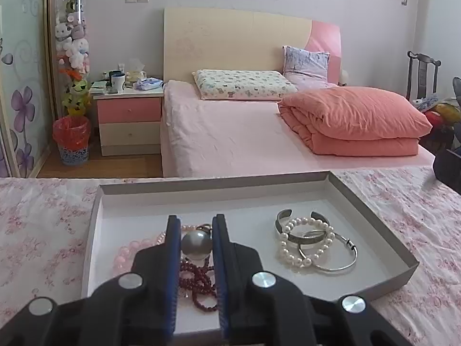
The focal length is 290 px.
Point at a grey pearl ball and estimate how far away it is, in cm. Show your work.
Location: (196, 243)
Edges: (196, 229), (196, 259)
Span in pixels = 259 - 229 = 30 px
Physical span ≈ 1.3 cm
Depth = focal length · physical span / span in pixels = 290 · 1.3 / 30 = 12.6 cm
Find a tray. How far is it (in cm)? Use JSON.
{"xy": [132, 211], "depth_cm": 35.5}
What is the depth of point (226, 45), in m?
2.097
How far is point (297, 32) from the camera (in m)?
2.119
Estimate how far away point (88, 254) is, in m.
0.258
